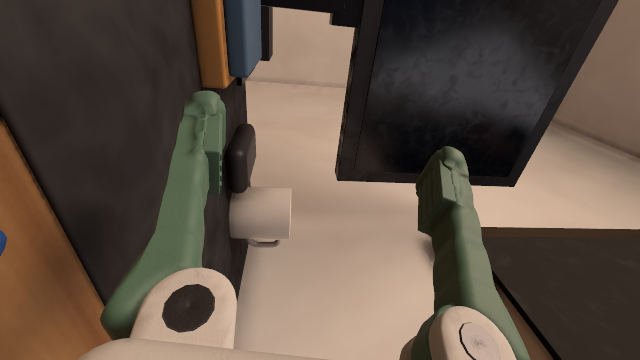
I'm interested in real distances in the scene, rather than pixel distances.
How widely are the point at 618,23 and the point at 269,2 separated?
2.231 metres

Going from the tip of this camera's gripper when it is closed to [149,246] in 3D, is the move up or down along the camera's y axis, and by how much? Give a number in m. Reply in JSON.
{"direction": "down", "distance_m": 0.033}

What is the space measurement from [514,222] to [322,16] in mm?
1844

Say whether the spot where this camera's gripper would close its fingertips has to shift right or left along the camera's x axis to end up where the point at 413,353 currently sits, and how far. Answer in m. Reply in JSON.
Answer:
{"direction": "right", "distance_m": 0.020}

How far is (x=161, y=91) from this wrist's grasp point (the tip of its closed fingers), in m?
0.134

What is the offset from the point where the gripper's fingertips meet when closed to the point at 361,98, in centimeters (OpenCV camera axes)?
(7.9, -14.7, 40.6)

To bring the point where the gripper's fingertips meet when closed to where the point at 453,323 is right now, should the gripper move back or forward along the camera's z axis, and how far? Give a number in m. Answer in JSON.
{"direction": "back", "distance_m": 0.071}

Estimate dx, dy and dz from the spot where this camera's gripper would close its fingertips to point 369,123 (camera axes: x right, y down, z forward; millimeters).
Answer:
(100, -102, 432)

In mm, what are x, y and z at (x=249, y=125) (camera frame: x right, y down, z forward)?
(-117, -91, 445)

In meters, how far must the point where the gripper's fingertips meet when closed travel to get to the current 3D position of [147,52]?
0.132

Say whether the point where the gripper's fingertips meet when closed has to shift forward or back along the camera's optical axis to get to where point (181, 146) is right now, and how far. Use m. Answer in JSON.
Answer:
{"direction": "back", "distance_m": 0.041}

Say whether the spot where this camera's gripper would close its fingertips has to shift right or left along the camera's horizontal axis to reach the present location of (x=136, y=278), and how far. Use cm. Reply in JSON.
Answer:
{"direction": "left", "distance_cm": 4.4}

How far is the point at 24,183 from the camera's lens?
0.311ft

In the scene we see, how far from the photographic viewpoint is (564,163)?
1286 millimetres

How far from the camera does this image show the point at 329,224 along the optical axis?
747 mm

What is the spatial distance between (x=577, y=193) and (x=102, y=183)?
1.433m

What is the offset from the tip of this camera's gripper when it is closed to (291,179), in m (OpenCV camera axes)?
(-0.104, 0.016, 0.796)

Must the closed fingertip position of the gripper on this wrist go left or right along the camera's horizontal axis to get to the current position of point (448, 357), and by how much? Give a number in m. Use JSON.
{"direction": "right", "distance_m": 0.023}

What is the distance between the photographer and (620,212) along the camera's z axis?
947 mm

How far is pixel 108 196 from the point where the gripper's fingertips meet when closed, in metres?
0.115
